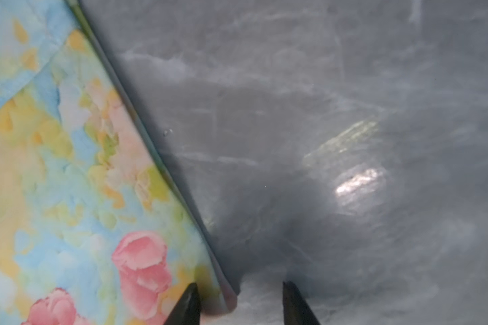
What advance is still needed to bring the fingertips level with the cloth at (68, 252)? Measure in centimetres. 1.8cm
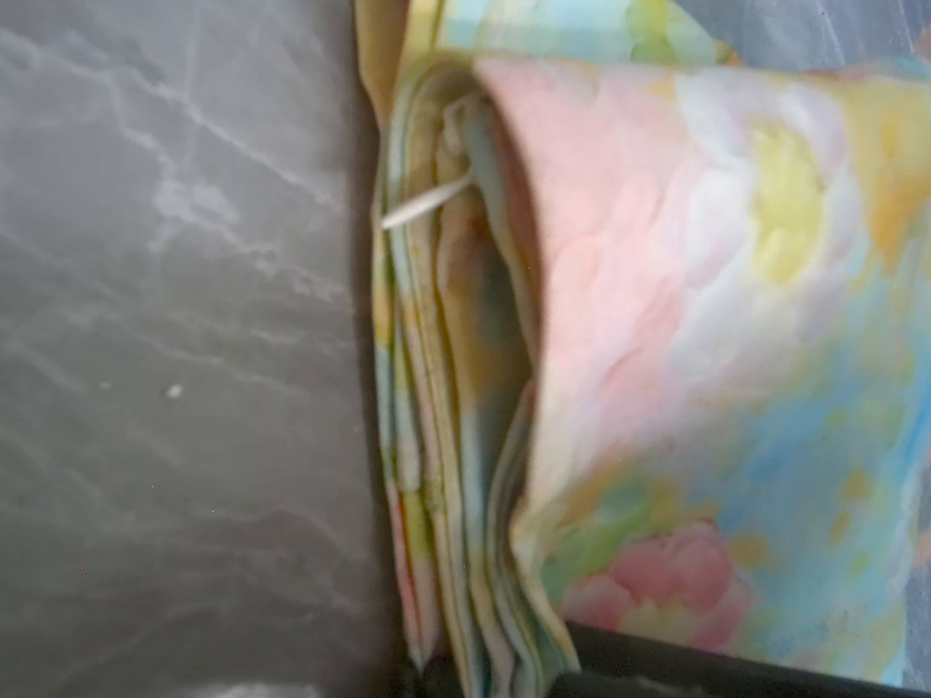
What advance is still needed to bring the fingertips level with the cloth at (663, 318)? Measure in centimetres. 2.1cm
